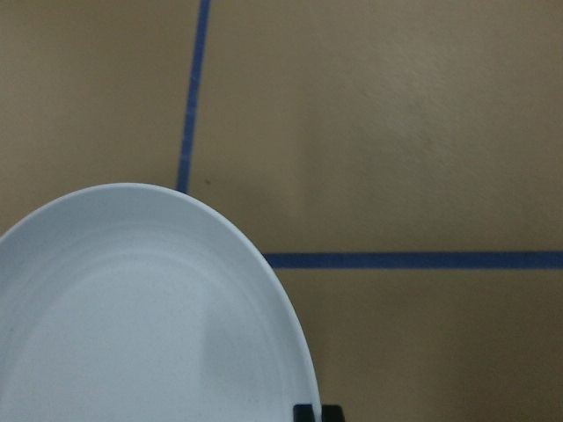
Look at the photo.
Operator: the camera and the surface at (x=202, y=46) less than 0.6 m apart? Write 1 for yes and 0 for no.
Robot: 1
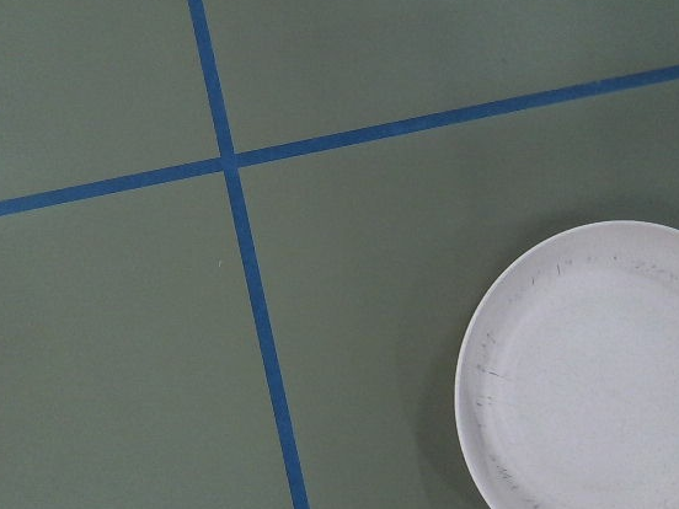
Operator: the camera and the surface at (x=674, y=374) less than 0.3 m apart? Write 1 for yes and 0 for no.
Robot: 0
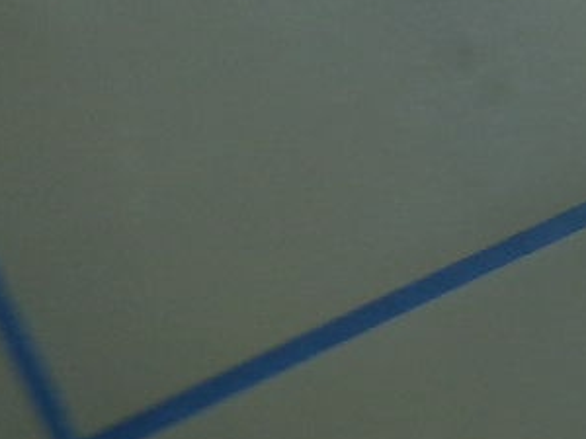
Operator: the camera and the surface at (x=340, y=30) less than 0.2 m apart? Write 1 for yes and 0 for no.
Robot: 0
